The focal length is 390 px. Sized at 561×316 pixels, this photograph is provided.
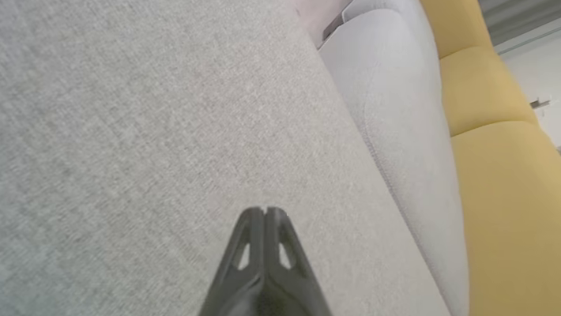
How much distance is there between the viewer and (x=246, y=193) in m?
0.20

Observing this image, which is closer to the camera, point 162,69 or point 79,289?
point 79,289

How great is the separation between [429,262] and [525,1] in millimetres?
3350

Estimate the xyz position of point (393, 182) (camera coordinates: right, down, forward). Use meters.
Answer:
(0.185, 0.042, 0.642)

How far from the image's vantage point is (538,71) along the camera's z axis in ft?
8.38

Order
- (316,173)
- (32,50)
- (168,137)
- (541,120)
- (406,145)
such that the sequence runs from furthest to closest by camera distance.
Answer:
(541,120) > (406,145) > (316,173) > (168,137) > (32,50)

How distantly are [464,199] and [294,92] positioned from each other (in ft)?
3.74

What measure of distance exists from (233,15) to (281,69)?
53 mm

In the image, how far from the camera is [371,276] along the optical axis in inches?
11.48

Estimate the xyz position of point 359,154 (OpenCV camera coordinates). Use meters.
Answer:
(0.075, -0.003, 0.375)

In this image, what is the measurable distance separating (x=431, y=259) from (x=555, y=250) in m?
0.45

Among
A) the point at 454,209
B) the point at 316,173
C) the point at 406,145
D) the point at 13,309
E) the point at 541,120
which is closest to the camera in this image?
the point at 13,309

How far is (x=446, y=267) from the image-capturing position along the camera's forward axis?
2.407ft

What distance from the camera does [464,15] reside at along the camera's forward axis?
8.408 feet

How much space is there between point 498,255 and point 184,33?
1039 millimetres

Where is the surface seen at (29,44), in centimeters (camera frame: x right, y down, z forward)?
(-8.8, -4.0, 13.2)

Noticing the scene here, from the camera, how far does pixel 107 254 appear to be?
0.13m

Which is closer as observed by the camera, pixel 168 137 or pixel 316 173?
pixel 168 137

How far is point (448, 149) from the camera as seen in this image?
1154mm

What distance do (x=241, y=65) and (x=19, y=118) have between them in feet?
0.47

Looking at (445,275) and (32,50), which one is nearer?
(32,50)

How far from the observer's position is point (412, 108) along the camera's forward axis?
0.85 m

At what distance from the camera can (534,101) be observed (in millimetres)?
2265
